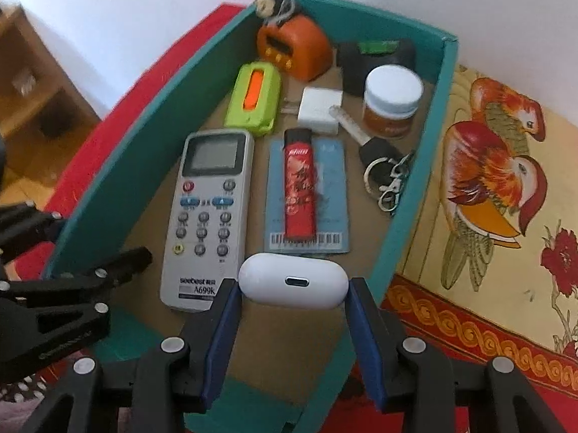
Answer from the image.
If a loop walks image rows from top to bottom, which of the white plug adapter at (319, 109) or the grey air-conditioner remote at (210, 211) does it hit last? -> the grey air-conditioner remote
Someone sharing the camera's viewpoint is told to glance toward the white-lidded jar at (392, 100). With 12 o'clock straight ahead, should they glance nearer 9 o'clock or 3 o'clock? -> 3 o'clock
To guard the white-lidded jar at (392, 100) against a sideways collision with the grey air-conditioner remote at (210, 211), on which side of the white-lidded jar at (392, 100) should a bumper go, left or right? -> left
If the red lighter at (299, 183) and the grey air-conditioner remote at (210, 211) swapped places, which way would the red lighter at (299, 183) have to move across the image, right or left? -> left
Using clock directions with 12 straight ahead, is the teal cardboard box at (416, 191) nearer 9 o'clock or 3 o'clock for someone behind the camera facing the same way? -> 3 o'clock
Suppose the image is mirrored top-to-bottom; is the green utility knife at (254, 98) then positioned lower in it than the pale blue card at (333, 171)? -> yes
